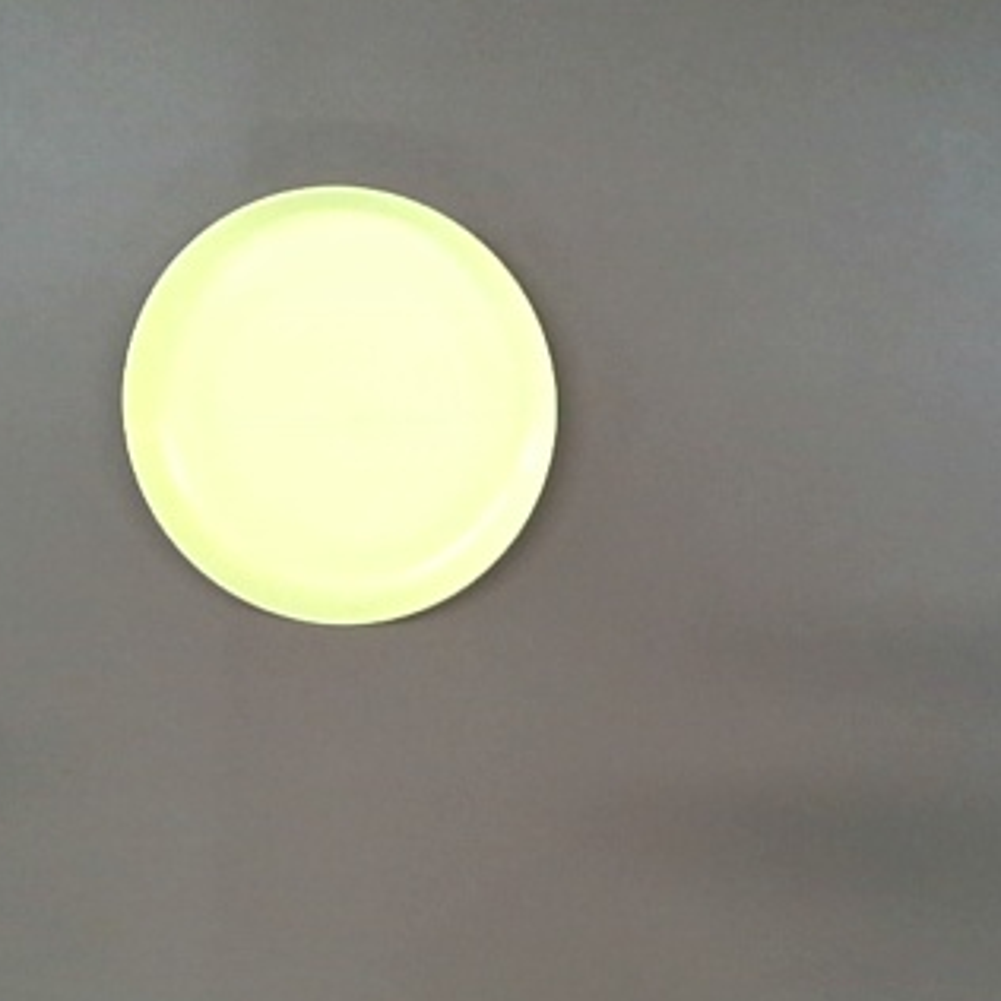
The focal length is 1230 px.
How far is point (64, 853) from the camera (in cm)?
58.7
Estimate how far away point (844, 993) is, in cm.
59.0
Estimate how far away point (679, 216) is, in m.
0.521
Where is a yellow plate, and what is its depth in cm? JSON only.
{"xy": [340, 378], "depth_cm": 53.6}
